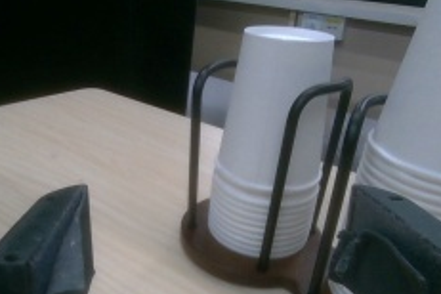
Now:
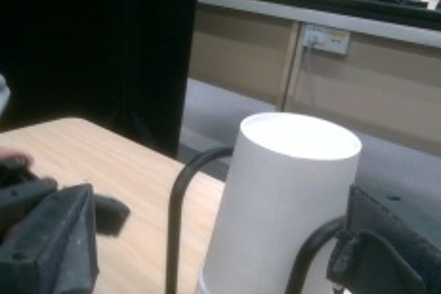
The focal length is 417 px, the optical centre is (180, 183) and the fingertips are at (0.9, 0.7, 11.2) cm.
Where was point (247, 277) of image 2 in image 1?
[253, 141]
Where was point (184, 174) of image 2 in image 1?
[200, 75]
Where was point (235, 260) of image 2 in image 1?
[243, 132]
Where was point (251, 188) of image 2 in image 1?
[254, 68]
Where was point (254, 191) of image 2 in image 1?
[256, 72]
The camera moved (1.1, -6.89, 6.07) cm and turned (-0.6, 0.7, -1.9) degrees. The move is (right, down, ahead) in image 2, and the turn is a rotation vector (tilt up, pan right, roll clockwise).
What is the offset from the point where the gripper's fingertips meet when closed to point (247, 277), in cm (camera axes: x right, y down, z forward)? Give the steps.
Same point in image 1: (253, 141)
Lens distortion: small
Without the rotation = (253, 141) rotated by (0.6, -0.7, 1.9) degrees = (249, 139)
Parallax in y = 139 - 277 = -138 px
Pixels from centre = 139 - 183 = -44 px
Depth = (focal length · move down - pixels from centre · move ahead) / parallax = (417 · (-6.89) - (-44) · 6.07) / (-138) = (-2873.13 - (-267.08)) / (-138) = -2606.05 / (-138) = 18.9 cm
Right of the camera = (x - centre x) · depth / focal length = (247 - 180) · 18.9 / 417 = 3.0 cm
Down from the camera = (y - centre y) · depth / focal length = (277 - 183) · 18.9 / 417 = 4.3 cm
From the fingertips = (right, down, depth) - fingertips = (3.0, 4.3, 18.9) - (0.9, 0.7, 11.2) = (2.1, 3.6, 7.7) cm
Between the fingers? no
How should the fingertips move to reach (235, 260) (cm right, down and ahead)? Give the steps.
Same point in image 1: (243, 132)
Lens distortion: small
Without the rotation = (243, 132) rotated by (0.6, -0.7, 1.9) degrees = (240, 130)
Parallax in y = 130 - 260 = -130 px
Pixels from centre = 130 - 183 = -53 px
Depth = (focal length · move down - pixels from centre · move ahead) / parallax = (417 · (-6.89) - (-53) · 6.07) / (-130) = (-2873.13 - (-321.71)) / (-130) = -2551.42 / (-130) = 19.6 cm
Right of the camera = (x - centre x) · depth / focal length = (235 - 180) · 19.6 / 417 = 2.6 cm
Down from the camera = (y - centre y) · depth / focal length = (260 - 183) · 19.6 / 417 = 3.6 cm
From the fingertips = (right, down, depth) - fingertips = (2.6, 3.6, 19.6) - (0.9, 0.7, 11.2) = (1.7, 2.9, 8.4) cm
Between the fingers? no
